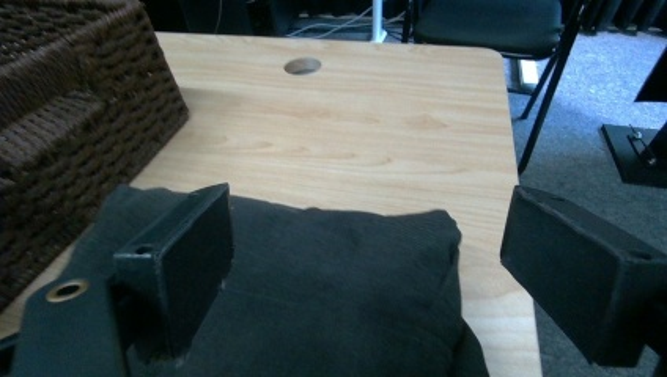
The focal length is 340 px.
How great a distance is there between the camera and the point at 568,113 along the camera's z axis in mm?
1378

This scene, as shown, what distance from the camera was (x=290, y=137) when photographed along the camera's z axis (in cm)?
34.4

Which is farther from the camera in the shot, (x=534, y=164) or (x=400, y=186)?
(x=534, y=164)

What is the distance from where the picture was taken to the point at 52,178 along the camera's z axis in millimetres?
245

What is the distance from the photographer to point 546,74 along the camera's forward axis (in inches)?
42.62

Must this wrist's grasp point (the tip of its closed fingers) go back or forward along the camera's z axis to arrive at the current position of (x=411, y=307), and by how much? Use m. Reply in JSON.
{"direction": "forward", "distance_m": 0.042}

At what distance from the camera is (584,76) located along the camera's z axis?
156.8 centimetres

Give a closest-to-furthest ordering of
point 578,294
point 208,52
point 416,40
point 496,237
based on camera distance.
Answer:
1. point 578,294
2. point 496,237
3. point 208,52
4. point 416,40

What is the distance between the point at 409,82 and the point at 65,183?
0.348 metres

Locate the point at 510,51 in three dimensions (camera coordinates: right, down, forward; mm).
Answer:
(448, -347, 857)

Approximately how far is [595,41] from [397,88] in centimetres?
202.5

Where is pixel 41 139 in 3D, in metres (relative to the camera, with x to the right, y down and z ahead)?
(-0.206, -0.035, 0.240)

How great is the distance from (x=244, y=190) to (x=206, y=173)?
0.155 ft

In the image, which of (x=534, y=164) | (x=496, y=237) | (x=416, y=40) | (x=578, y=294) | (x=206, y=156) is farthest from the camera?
(x=534, y=164)

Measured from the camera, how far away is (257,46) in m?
0.509

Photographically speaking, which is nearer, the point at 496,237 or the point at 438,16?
the point at 496,237

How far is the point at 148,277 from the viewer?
6.1cm

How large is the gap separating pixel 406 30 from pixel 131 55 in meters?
0.869

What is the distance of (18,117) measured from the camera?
0.219 meters

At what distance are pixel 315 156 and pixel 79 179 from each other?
0.191 meters

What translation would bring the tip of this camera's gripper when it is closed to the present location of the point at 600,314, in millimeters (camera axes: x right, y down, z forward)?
(42, 18, -48)

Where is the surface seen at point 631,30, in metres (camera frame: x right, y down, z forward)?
(1.595, -0.843, 1.818)

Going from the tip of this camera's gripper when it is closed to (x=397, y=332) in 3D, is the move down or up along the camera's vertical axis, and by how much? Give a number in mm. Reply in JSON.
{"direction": "down", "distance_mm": 57}

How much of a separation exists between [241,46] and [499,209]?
1.417 ft

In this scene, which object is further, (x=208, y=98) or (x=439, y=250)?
(x=208, y=98)

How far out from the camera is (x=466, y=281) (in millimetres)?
223

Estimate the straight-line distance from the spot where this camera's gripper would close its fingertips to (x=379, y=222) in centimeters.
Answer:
8.8
